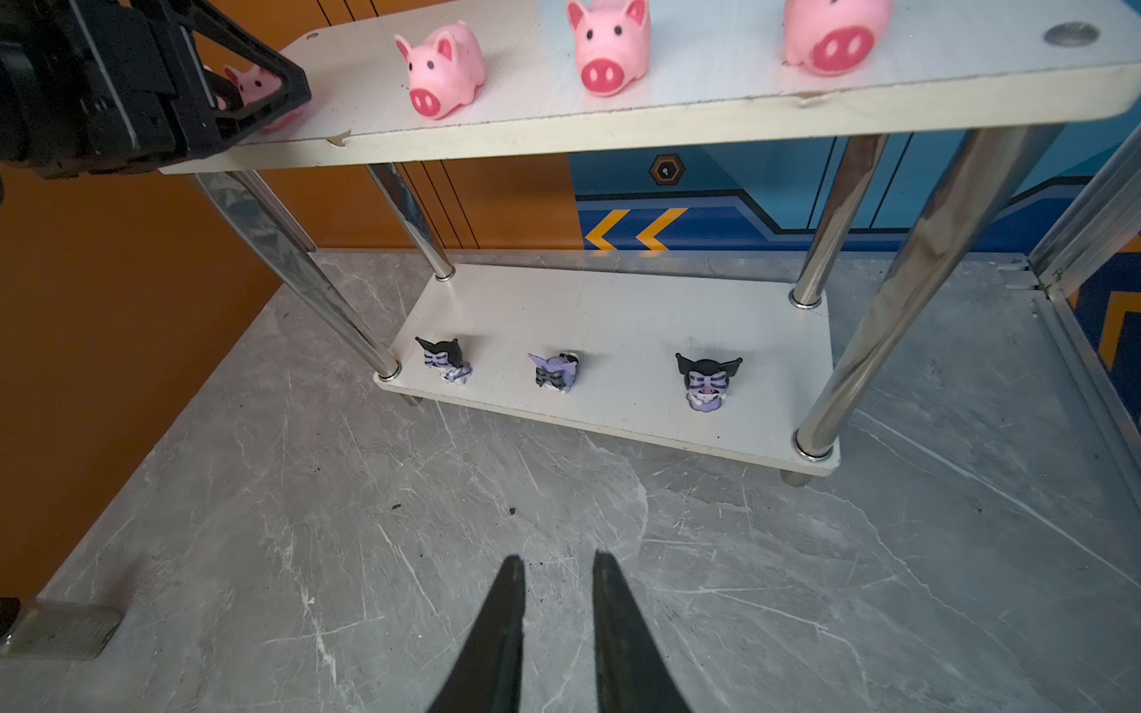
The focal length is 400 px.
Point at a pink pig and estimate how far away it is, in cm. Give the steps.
Position in the image: (612, 28)
Edge pixels: (576, 48), (649, 48)
Size in pixels = 649 − 576 = 73 px
Real size ≈ 3.0 cm
Distance from the camera = focal length × real size / size in pixels = 400 × 3.0 / 73 = 16.4 cm
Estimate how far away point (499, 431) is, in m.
0.494
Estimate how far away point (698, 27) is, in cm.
19.1
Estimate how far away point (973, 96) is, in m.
0.126
